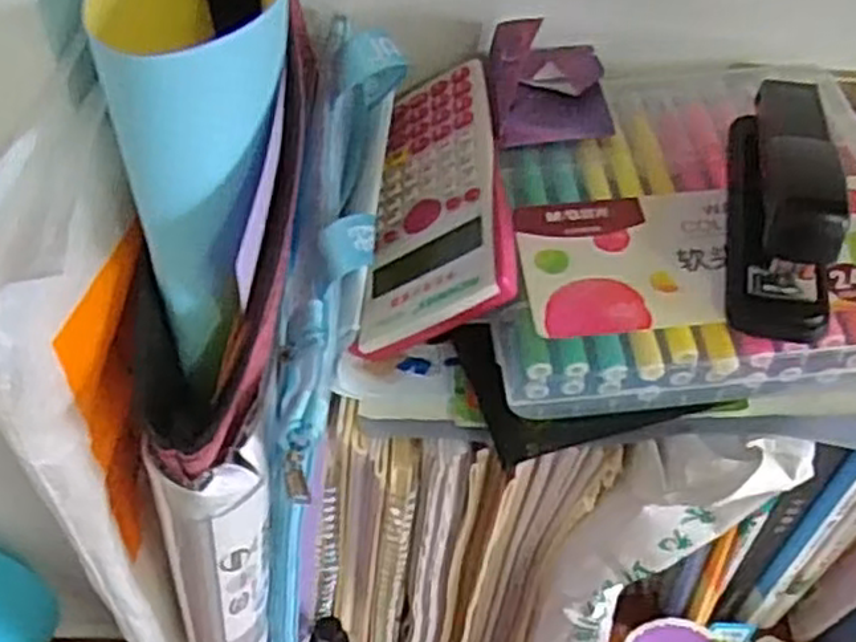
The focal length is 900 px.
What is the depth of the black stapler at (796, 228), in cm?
37.1
